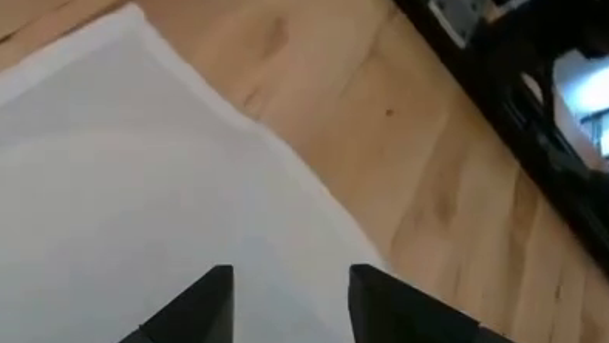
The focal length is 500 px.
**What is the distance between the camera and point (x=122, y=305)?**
From the lens, point (x=122, y=305) is about 7.8 inches away.

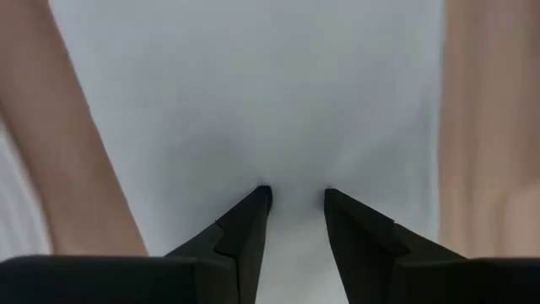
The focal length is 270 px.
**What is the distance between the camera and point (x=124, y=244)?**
From the lens, point (x=124, y=244) is about 4.3 inches away.

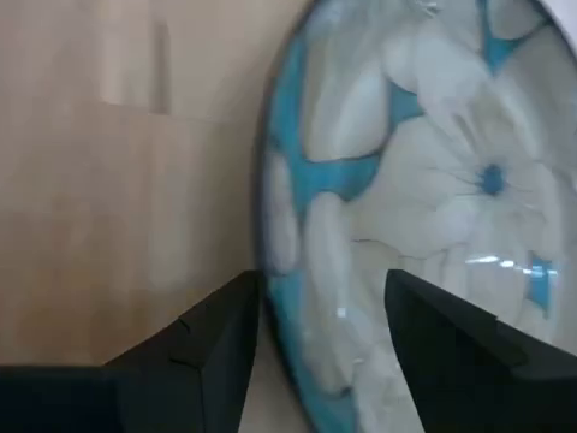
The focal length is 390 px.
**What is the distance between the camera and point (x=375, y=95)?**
From the lens, point (x=375, y=95) is about 5.4 inches away.

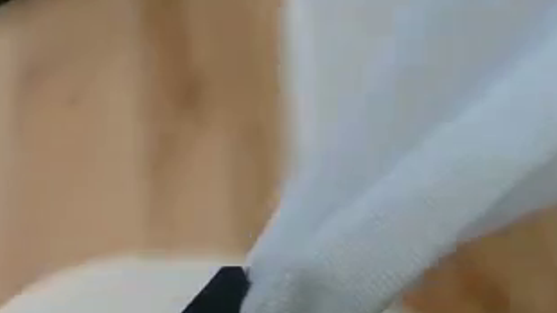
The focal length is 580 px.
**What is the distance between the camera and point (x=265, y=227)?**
From the lens, point (x=265, y=227) is about 10.8 inches away.

